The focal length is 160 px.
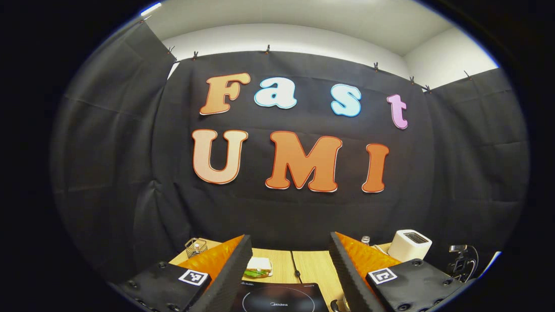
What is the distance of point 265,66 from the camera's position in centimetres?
84.8

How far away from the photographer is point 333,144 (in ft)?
2.447

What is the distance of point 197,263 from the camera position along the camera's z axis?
7.6 cm

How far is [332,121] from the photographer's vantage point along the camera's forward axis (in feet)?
2.555

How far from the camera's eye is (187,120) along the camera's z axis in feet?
2.654

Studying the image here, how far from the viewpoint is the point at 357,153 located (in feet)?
2.447

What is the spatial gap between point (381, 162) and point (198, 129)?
1014mm

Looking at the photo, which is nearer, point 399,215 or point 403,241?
point 403,241

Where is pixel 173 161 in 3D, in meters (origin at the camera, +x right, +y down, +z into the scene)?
(-0.599, 0.025, 0.787)

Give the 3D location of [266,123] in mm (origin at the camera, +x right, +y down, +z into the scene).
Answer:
(-53, -181, 781)

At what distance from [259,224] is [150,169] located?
696 mm

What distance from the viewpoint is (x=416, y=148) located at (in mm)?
761

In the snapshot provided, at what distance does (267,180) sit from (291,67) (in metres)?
0.760

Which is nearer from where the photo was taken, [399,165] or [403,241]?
[403,241]

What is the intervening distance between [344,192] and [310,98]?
1.913 feet

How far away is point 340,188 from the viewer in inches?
29.08
